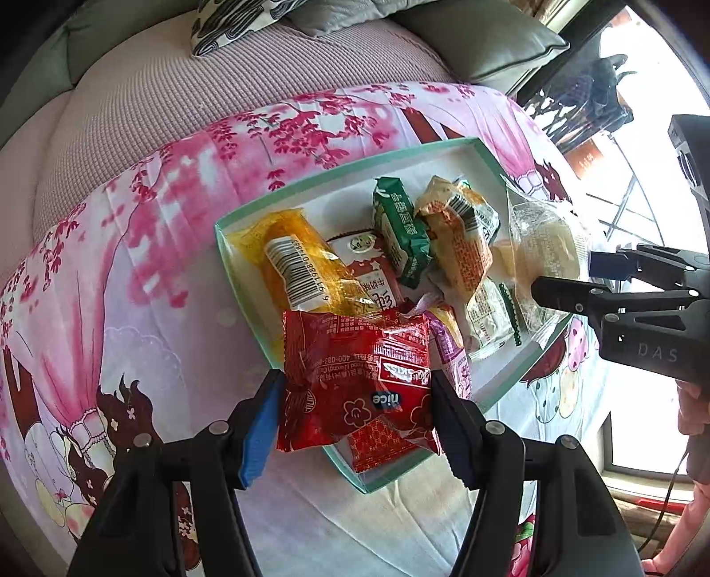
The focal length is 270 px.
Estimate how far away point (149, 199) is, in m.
0.189
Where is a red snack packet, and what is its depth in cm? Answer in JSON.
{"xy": [351, 371], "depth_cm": 9.3}
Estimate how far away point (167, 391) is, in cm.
17.4
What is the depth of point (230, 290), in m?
0.197
